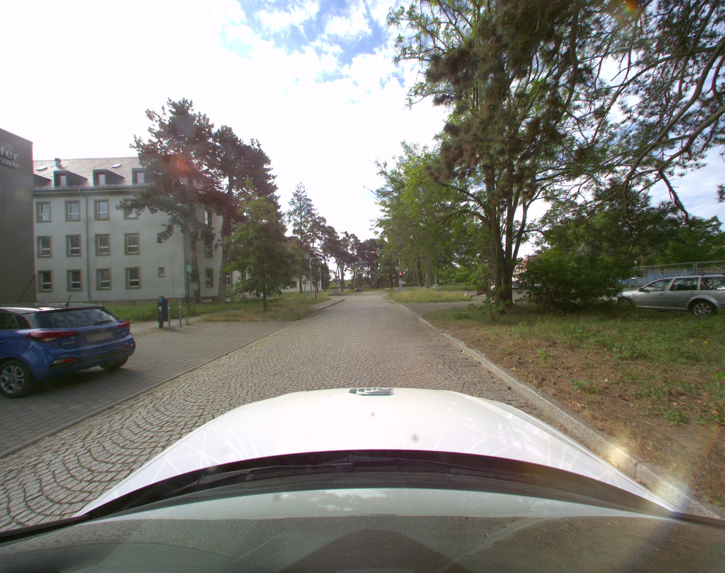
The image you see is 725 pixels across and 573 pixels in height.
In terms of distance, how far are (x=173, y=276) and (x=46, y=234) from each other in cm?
1350

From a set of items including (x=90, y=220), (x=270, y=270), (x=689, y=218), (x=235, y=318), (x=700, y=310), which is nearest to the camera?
(x=689, y=218)

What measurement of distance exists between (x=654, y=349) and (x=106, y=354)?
9.58 meters

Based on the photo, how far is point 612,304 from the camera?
10427mm

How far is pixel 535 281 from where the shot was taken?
10383mm

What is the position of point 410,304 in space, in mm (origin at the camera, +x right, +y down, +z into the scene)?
(3573, 1610, 22709)

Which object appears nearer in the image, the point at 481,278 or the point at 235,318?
the point at 481,278

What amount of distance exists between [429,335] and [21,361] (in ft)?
28.8

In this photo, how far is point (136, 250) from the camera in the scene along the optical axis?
94.4 ft

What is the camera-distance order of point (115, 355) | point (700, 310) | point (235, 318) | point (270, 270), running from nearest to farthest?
1. point (115, 355)
2. point (700, 310)
3. point (235, 318)
4. point (270, 270)

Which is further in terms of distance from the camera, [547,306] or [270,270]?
[270,270]

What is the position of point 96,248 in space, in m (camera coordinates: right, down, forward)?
(-27.32, -3.60, 27.36)

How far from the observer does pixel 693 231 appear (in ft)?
26.5

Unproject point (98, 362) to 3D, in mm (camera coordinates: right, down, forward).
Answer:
(-5102, 1451, 5144)

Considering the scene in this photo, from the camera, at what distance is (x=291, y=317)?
14.5m

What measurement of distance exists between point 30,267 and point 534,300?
1018 inches

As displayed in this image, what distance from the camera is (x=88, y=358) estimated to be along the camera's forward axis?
4.89m

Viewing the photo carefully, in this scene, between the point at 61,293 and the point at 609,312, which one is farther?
the point at 61,293

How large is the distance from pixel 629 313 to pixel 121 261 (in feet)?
126

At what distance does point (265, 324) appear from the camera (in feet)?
42.7

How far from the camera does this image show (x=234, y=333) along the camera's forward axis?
413 inches

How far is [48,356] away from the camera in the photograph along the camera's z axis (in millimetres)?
4493

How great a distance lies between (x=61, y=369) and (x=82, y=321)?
1158 mm
